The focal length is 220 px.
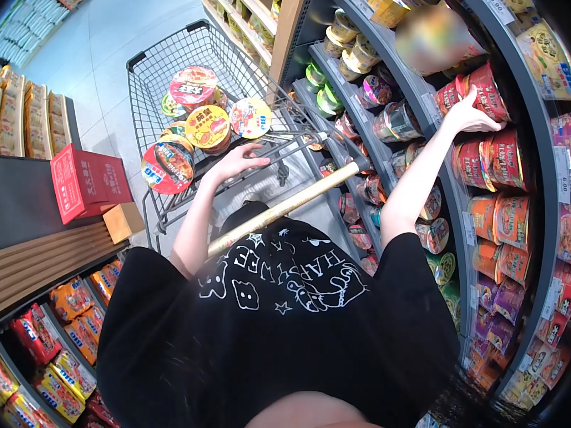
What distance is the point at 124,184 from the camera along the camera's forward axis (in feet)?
3.629

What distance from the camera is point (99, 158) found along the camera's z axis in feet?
2.821

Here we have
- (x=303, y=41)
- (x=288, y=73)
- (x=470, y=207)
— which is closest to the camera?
(x=470, y=207)

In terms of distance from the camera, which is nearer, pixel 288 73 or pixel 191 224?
pixel 191 224

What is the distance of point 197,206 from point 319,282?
0.247 metres

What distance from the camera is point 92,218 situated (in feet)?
2.997

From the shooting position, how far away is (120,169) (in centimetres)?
108.6

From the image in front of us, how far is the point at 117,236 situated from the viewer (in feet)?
3.246

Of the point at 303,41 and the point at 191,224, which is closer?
the point at 191,224

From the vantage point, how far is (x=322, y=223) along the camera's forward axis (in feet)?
4.596

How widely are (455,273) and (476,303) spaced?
274mm

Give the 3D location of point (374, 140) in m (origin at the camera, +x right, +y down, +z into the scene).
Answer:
(0.308, -0.252, 0.683)

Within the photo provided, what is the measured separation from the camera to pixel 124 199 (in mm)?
1082

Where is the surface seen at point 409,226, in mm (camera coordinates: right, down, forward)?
(221, 21, 343)

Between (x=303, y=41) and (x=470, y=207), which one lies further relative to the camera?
(x=303, y=41)

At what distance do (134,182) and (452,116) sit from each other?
1551 millimetres

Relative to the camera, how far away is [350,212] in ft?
3.959

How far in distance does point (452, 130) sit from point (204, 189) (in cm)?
48.4

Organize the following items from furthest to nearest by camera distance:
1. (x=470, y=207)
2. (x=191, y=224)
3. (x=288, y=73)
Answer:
(x=288, y=73) > (x=470, y=207) > (x=191, y=224)

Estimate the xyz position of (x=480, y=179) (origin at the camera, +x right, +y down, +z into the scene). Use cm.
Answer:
(44.9, -7.8, 34.9)

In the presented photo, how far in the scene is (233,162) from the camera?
418mm

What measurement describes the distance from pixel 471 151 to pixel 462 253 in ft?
0.994

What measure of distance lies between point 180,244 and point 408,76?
612 mm
